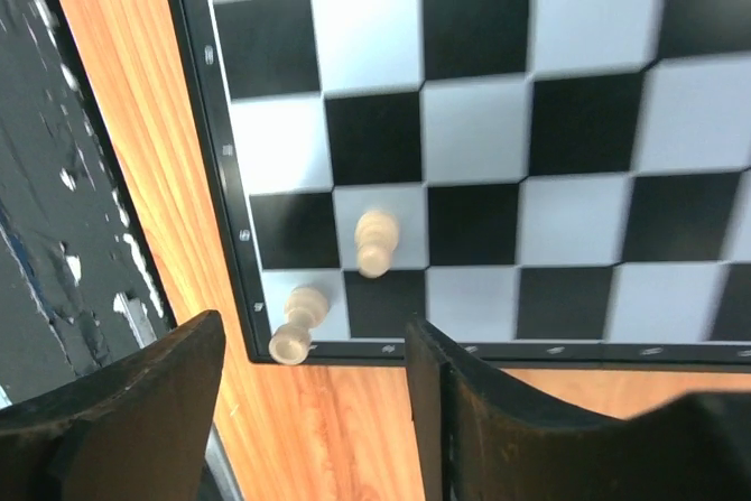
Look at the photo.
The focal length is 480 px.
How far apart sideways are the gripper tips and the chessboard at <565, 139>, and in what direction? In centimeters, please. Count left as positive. -7.8
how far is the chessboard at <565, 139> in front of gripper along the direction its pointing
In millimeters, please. 43
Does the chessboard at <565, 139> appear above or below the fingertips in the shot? above
